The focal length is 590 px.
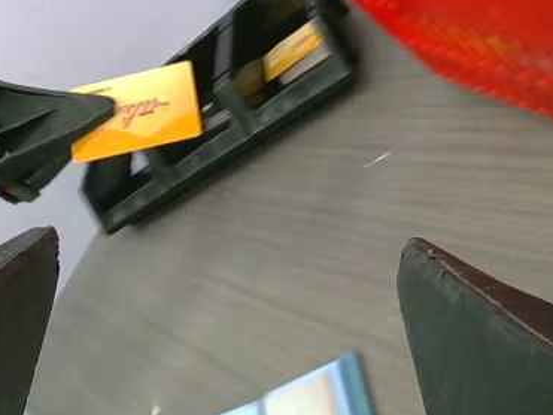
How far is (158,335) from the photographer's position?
0.572 m

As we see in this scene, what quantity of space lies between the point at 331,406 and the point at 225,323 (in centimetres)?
15.3

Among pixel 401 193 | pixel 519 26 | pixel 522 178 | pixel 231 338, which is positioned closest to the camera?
pixel 519 26

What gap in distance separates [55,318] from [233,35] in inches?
16.56

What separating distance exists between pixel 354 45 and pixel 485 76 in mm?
229

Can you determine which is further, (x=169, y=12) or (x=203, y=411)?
(x=169, y=12)

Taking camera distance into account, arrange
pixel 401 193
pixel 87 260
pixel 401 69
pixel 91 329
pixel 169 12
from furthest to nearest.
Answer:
pixel 169 12
pixel 87 260
pixel 91 329
pixel 401 69
pixel 401 193

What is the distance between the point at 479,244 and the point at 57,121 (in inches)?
11.21

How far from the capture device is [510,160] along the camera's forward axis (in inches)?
15.87

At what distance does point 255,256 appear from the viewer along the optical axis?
533 millimetres

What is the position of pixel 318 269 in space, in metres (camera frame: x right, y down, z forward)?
(0.032, 0.049, 0.472)

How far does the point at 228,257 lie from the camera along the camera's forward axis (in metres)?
0.560

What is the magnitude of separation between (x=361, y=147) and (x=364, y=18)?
17.8cm

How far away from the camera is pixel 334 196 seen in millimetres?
504

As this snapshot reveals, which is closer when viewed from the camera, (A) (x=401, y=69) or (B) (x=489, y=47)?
(B) (x=489, y=47)

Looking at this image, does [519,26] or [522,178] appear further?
[522,178]

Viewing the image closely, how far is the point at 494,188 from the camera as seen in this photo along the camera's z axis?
40.1 centimetres

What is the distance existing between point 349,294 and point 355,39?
0.292 meters

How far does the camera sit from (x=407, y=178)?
45.8cm

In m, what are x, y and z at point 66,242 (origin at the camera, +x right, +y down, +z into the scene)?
(-0.299, 0.050, 0.813)

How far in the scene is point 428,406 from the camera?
131 millimetres

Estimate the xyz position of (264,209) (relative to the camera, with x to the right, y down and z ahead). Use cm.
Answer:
(-1.2, 0.2, 56.1)

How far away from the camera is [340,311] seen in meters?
0.435
